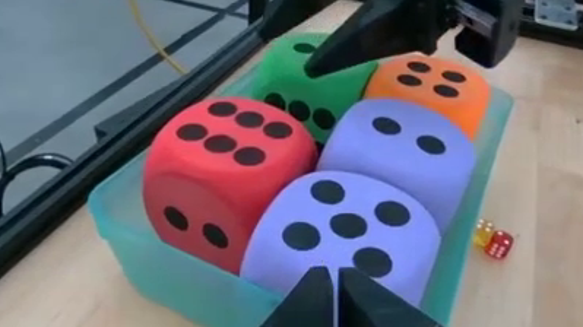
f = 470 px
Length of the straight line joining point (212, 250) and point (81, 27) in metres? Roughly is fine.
2.6 metres
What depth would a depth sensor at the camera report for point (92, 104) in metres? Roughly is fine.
1.9 metres
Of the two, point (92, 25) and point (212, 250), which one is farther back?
point (92, 25)
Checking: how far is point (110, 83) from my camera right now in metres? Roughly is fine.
2.1 metres
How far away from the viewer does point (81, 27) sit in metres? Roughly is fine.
2.5 metres
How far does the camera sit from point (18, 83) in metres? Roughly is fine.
2.0 metres
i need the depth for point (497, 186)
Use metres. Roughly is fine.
0.4 metres
